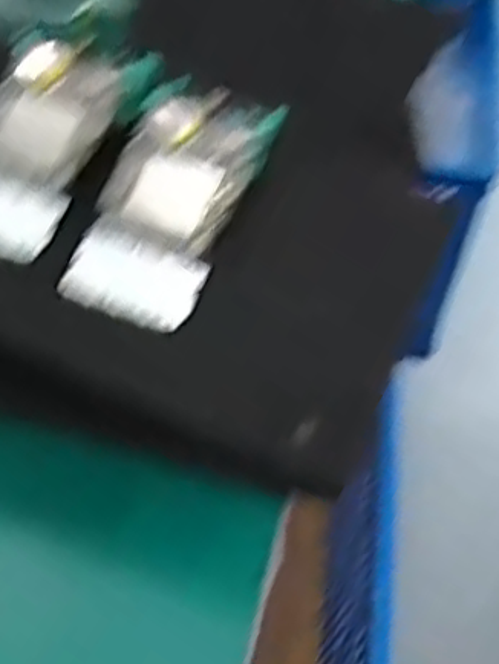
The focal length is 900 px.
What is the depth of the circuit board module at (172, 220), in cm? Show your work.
Edges: (227, 89), (116, 318)
Real size: about 13.8 cm
Size in pixels = sqrt((227 - 116)^2 + (318 - 89)^2) = 254 px
Distance from the camera = focal length * real size / size in pixels = 900 * 13.8 / 254 = 48.9 cm
